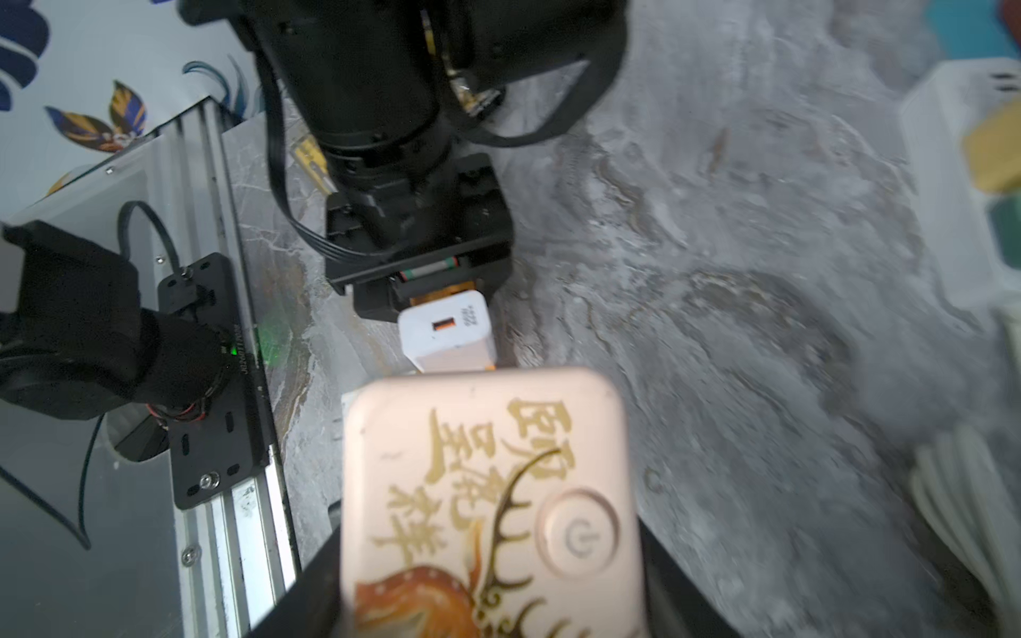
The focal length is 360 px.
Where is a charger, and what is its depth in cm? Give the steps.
Location: (446, 330)
Endpoints: (400, 342), (492, 327)
Apparent size = √((492 − 400)² + (342 − 327)²) = 93 px
Actual size ≈ 5.0 cm
Depth = focal length × actual size ÷ apparent size = 360 × 5.0 ÷ 93 = 19.4 cm
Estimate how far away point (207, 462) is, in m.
0.275
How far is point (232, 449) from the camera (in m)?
0.276
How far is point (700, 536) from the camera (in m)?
0.220
